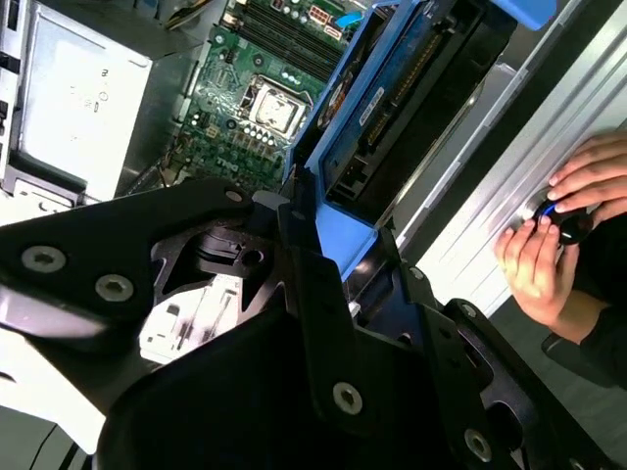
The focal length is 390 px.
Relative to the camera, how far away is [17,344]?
0.06 meters

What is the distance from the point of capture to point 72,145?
30.2 centimetres

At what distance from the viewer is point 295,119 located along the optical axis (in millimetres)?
428

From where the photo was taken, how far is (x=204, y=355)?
2.66 inches

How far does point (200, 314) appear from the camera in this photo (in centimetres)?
58.6

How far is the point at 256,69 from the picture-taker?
0.41 metres

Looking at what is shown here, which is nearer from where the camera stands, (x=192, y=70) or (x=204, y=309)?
(x=192, y=70)

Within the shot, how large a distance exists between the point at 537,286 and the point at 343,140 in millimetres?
438

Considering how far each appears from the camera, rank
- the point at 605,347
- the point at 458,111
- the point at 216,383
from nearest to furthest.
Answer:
1. the point at 216,383
2. the point at 458,111
3. the point at 605,347

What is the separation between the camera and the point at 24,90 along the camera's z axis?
280 mm

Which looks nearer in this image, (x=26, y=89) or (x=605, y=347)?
(x=26, y=89)

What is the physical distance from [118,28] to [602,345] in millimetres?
707

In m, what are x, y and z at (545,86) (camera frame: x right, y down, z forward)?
(0.163, -0.102, 0.268)

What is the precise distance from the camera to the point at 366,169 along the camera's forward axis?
14.2 cm

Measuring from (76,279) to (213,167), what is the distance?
0.41 m

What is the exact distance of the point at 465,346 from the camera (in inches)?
4.47

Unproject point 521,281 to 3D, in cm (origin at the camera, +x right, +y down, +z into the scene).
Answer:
(27.2, 6.3, 49.9)

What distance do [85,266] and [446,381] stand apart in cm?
7.3

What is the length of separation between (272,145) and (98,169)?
0.19 m

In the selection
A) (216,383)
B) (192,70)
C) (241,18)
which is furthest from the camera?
(192,70)

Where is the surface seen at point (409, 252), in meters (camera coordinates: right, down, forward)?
(0.085, 0.016, 0.335)

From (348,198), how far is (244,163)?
1.087 feet

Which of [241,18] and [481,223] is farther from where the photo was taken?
[481,223]
